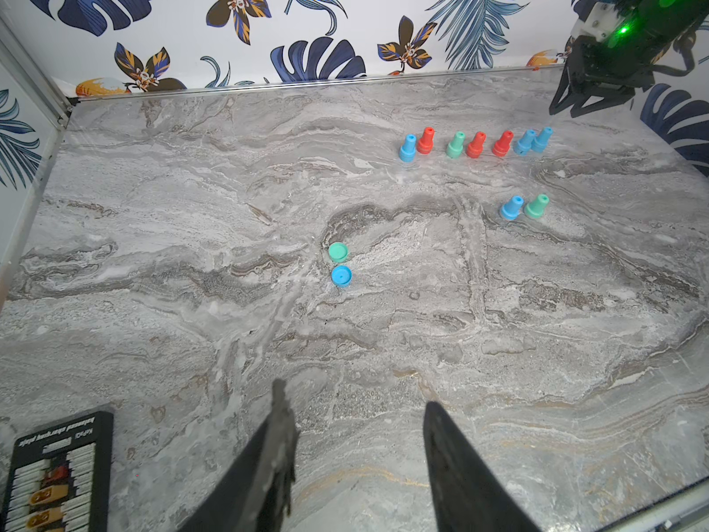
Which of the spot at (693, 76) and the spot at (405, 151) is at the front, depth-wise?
The spot at (405, 151).
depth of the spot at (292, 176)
18.5 inches.
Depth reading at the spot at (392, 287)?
15.3 inches.
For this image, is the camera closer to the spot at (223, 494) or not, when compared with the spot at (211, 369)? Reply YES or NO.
YES.
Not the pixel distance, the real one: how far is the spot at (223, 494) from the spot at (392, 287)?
13.1 inches.
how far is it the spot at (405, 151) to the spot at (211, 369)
16.1 inches.
